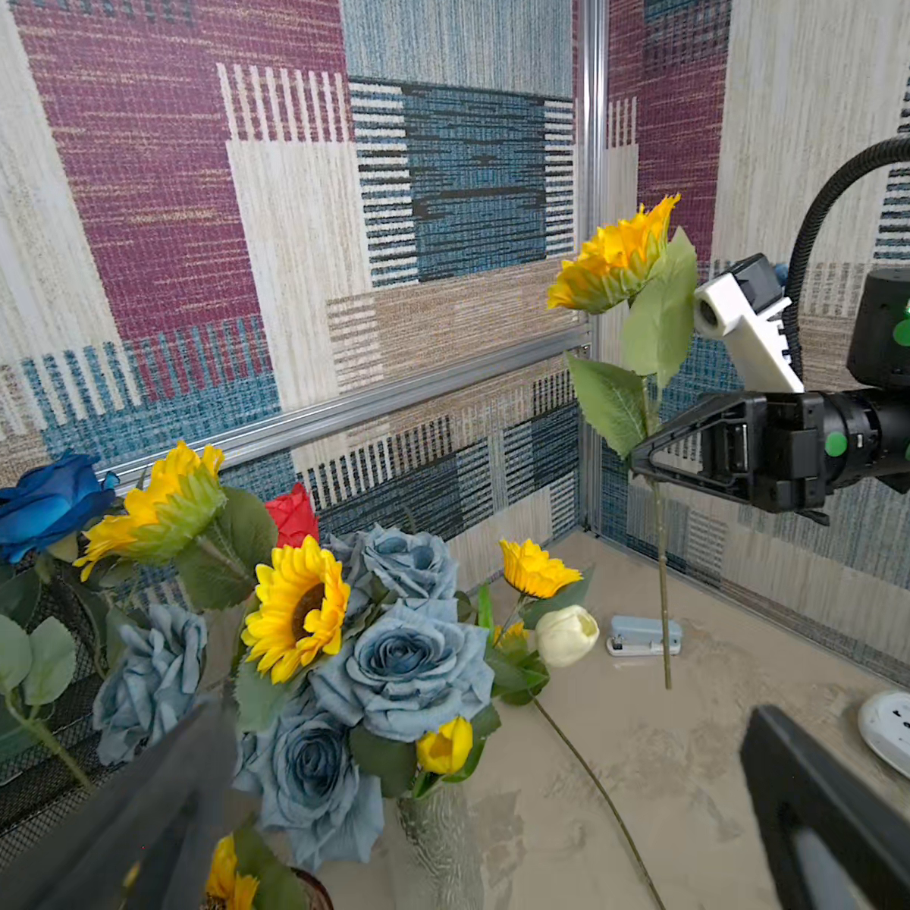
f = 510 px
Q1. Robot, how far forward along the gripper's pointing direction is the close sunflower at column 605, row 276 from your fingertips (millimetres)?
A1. 245 millimetres

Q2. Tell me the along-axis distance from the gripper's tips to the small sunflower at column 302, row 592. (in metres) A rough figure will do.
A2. 0.18 metres

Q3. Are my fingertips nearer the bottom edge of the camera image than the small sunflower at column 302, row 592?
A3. yes

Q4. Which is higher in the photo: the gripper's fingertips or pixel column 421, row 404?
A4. pixel column 421, row 404

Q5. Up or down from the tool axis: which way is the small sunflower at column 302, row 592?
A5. down

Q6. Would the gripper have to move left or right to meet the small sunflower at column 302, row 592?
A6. left

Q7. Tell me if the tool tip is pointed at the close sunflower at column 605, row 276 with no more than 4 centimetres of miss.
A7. no

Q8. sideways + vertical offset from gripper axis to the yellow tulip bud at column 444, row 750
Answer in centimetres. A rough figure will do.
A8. left by 3 centimetres, down by 17 centimetres

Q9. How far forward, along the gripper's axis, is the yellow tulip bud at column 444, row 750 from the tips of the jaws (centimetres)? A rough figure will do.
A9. 11 centimetres

